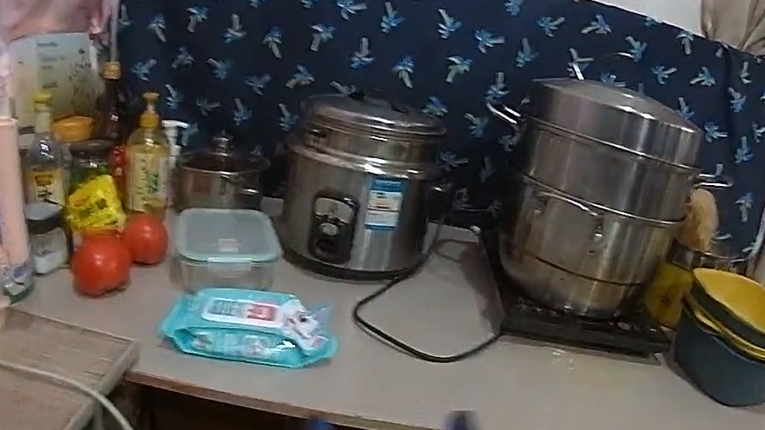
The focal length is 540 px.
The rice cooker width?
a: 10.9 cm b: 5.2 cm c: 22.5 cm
c
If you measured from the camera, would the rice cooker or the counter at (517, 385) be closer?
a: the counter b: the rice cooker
a
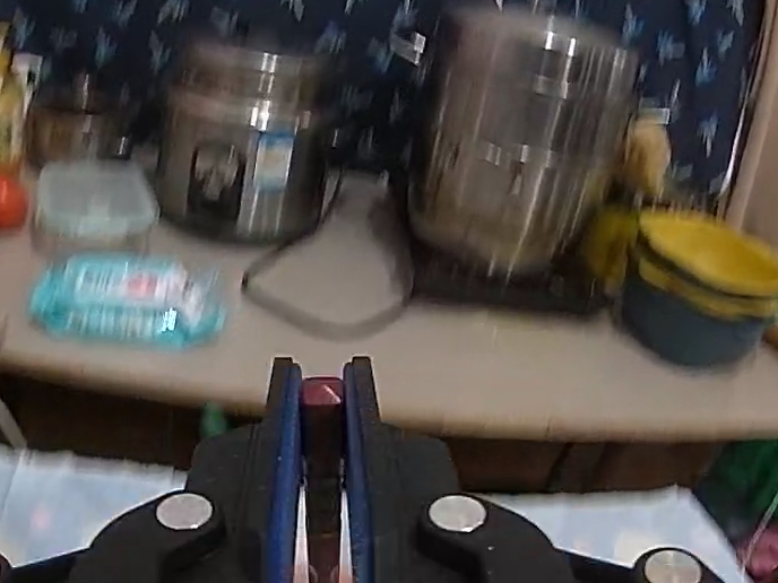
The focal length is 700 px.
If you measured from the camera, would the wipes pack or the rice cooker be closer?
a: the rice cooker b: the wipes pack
b
